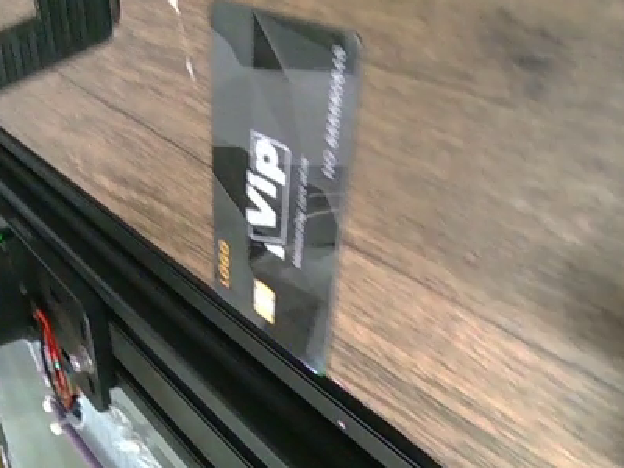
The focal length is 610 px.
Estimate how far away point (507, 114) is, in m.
0.099
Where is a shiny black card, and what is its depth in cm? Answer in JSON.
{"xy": [283, 72], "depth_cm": 13.9}
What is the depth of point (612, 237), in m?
0.092
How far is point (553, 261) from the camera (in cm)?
10.1
